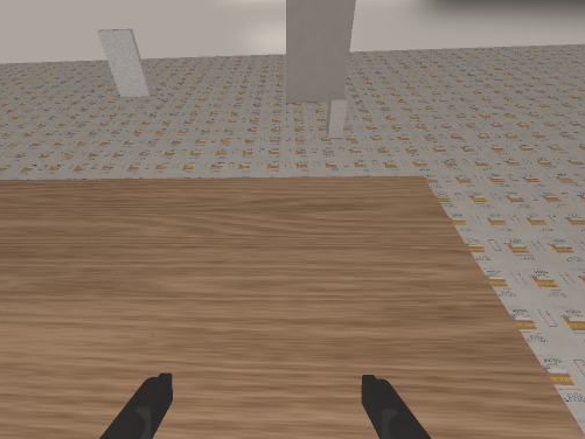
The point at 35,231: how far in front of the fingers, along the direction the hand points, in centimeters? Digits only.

28.5

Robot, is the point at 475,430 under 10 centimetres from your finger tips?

nope

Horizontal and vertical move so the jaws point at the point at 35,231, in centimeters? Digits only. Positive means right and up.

-33.4, +6.8

